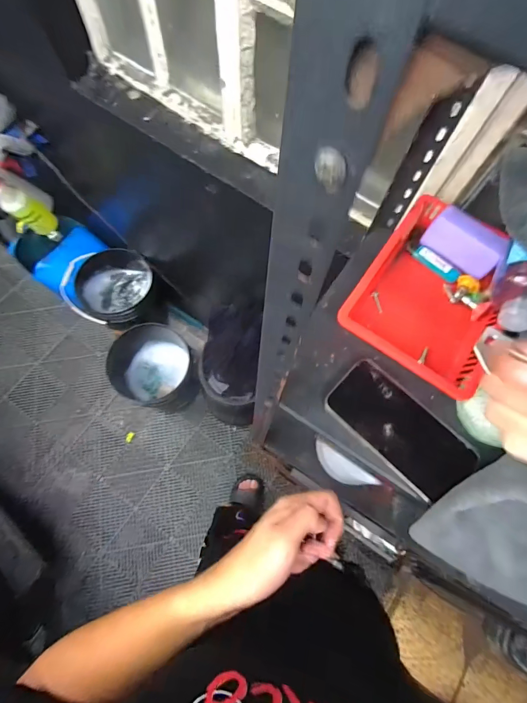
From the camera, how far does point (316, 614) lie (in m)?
0.612

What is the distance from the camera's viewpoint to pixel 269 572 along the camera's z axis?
27.6cm

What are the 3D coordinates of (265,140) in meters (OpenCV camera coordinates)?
(0.004, -0.396, 0.632)

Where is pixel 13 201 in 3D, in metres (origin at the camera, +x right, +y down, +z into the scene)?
(-0.791, -0.475, 1.066)

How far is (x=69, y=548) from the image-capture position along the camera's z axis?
1.350 meters

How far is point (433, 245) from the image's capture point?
1.436 feet

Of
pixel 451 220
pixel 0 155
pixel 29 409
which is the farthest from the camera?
pixel 29 409

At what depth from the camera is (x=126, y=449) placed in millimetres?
1502

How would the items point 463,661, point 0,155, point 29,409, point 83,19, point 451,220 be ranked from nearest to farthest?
point 451,220 < point 83,19 < point 0,155 < point 463,661 < point 29,409

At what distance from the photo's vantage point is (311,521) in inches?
11.89

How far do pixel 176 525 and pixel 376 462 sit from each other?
1329mm

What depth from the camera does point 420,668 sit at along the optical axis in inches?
49.98

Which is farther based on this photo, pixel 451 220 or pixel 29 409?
pixel 29 409

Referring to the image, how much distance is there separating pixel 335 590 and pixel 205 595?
0.443m

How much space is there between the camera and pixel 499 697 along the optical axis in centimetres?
124.5

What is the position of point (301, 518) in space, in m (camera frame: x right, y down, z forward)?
(0.033, 0.147, 0.296)

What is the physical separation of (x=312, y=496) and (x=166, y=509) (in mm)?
1312

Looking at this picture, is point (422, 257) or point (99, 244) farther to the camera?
point (99, 244)

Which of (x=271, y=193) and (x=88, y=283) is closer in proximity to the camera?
(x=271, y=193)

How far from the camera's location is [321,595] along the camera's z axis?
0.627m

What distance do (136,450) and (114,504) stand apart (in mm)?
230

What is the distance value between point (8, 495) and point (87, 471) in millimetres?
324

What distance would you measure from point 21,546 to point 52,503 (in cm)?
40.6
